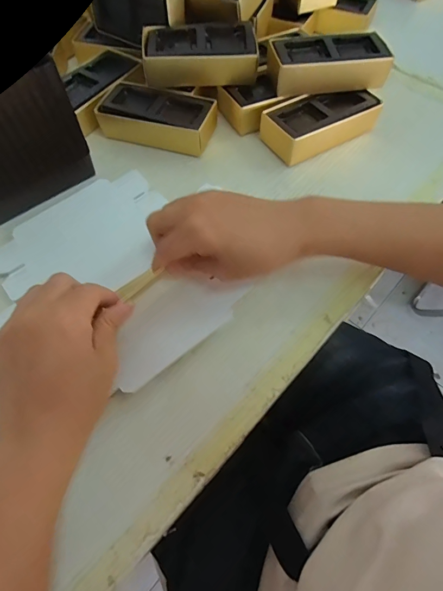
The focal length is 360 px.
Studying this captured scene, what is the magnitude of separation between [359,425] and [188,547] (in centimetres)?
21.8

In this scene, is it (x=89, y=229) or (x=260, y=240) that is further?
(x=89, y=229)

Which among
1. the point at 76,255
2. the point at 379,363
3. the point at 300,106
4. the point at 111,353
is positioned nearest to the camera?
the point at 111,353

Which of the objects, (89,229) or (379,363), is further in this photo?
(379,363)

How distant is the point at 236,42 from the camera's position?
368 millimetres

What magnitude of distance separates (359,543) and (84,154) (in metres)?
0.40

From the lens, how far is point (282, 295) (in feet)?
0.96

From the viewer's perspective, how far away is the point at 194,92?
38.4 cm

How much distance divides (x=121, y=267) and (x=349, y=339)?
31.8 centimetres

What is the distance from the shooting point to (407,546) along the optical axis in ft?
0.83

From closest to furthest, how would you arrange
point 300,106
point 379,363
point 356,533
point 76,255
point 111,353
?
point 111,353 < point 356,533 < point 76,255 < point 300,106 < point 379,363

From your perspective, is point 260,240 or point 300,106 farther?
point 300,106

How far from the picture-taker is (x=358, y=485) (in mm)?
319

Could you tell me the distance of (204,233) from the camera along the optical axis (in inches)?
9.16

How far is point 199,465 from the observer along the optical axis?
9.19 inches

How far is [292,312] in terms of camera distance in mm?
286

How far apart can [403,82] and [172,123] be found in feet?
0.95

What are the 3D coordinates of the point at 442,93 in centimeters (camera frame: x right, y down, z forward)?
(26.1, -23.9, 42.0)

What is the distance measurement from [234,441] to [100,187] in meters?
0.26

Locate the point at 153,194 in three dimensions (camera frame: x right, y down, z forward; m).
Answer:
(-0.064, -0.096, 0.339)

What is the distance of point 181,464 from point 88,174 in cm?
28.4

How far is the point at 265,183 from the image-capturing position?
356 mm

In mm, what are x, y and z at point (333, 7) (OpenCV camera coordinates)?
(144, -371, 457)
